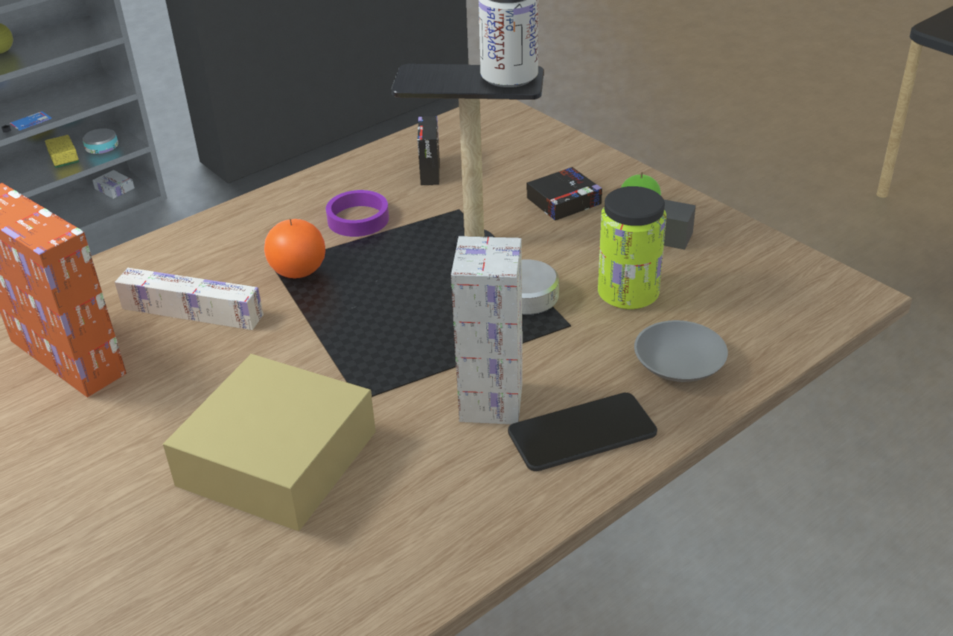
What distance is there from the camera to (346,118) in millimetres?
3191

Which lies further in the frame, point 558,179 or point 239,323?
point 558,179

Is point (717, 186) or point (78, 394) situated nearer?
point (78, 394)

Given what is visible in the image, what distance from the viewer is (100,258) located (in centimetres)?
156.3

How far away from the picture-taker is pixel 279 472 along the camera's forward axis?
3.683 feet

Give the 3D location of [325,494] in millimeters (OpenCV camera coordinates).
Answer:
(-164, 192, 1181)

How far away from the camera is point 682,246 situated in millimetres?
1533

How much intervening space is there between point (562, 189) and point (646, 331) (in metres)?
0.35

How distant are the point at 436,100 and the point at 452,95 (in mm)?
2060

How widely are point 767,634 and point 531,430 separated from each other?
81.0 cm

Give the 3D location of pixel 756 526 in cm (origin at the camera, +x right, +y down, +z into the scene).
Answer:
(51.4, 38.3, 199.4)

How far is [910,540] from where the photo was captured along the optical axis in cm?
195.9

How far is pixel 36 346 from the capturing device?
4.449 ft

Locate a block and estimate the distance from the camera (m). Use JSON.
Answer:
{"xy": [678, 223], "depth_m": 1.514}

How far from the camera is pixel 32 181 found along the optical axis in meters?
2.74

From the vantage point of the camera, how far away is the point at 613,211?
135.3cm

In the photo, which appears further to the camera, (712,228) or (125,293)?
(712,228)

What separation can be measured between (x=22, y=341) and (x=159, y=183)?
1.63 meters
